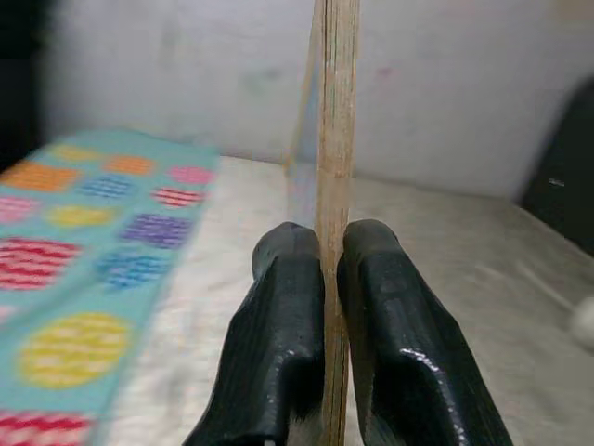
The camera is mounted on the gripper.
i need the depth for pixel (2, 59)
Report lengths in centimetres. about 89.3 centimetres
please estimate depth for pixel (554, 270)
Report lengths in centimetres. about 106.1 centimetres
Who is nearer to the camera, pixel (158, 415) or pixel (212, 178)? pixel (158, 415)
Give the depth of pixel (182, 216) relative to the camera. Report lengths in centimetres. about 89.5 centimetres
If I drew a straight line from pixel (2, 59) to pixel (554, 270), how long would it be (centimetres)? about 152.6 centimetres
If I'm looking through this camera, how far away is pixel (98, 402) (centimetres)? about 45.9 centimetres
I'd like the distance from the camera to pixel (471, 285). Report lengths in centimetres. about 88.5 centimetres
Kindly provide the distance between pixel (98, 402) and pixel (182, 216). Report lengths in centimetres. about 49.6 centimetres
